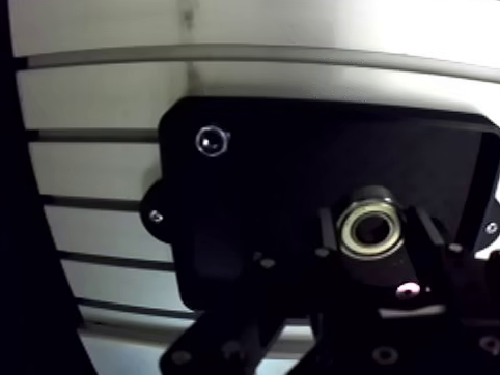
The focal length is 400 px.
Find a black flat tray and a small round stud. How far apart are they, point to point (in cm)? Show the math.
Black flat tray: pixel (278, 172), depth ≈ 22.5 cm
Small round stud: pixel (213, 141), depth ≈ 21.3 cm
Gap across the image ≈ 3.9 cm
Depth gap = 22.5 - 21.3 = 1.2 cm
Distance = sqrt(gap across the image^2 + depth gap^2) = sqrt(3.9^2 + 1.2^2) = 4.1 cm
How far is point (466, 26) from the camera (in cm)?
19.7
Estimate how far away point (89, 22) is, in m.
0.191
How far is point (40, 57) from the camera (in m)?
0.205
